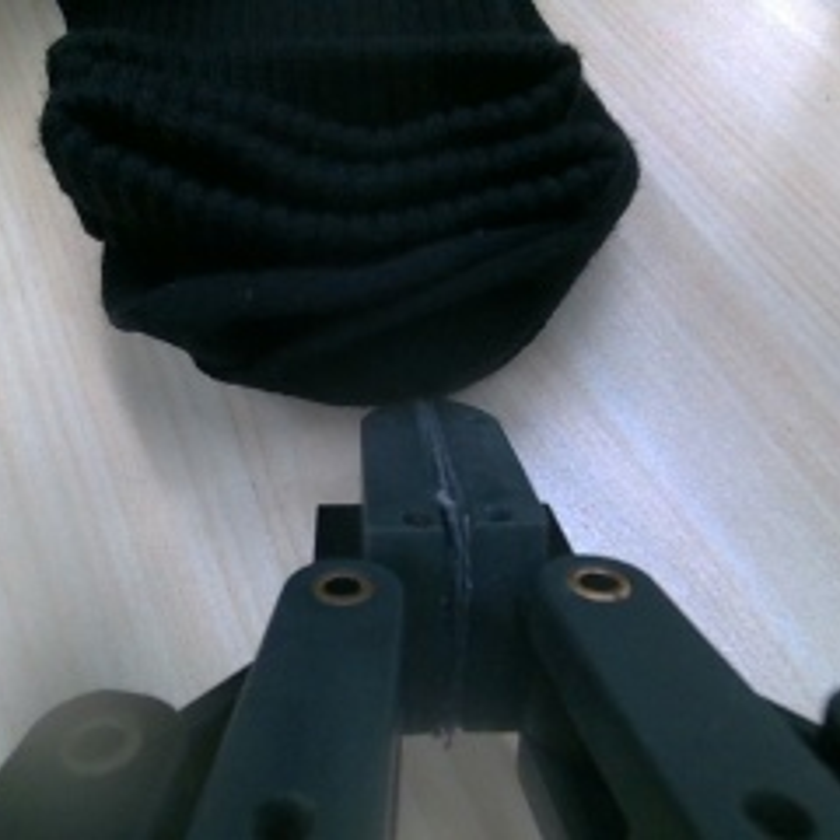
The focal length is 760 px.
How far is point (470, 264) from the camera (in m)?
0.104
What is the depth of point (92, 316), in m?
0.136
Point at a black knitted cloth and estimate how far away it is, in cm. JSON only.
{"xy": [344, 166], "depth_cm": 11.5}
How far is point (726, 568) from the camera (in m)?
0.106
